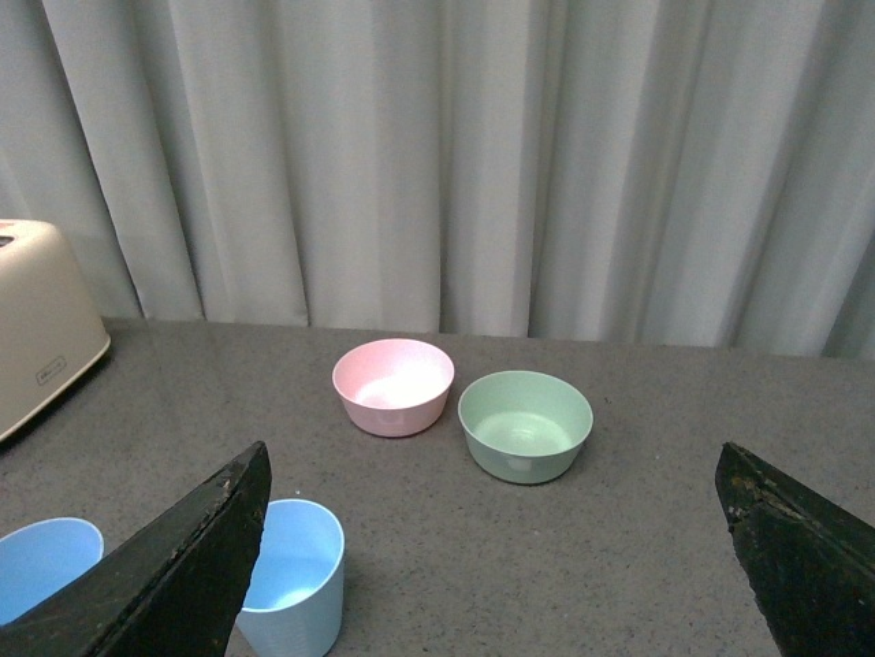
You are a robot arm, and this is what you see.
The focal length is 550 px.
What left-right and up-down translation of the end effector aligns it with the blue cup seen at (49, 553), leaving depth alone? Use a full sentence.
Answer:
The gripper is lined up with the blue cup seen at (49, 553) once it moves 249mm to the left and 214mm down.
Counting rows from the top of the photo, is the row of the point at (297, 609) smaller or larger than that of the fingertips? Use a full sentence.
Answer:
The row number is larger for the point at (297, 609).
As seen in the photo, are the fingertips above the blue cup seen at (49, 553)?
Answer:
Yes.
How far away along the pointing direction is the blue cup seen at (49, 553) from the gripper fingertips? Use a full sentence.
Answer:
To be level with the blue cup seen at (49, 553), the gripper must still advance 144mm.
